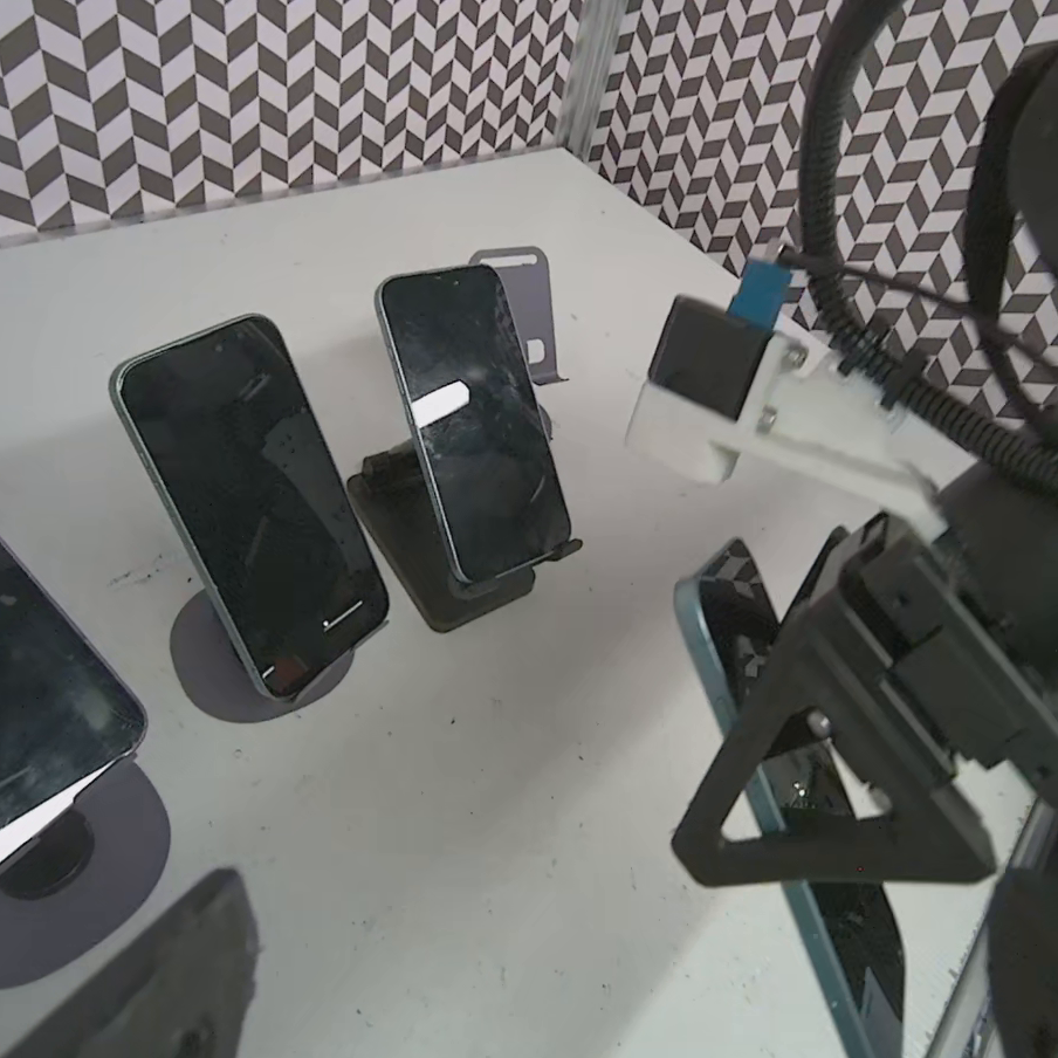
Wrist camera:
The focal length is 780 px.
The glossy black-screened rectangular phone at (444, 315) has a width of 0.07 meters.
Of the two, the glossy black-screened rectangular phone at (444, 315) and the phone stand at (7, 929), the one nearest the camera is the phone stand.
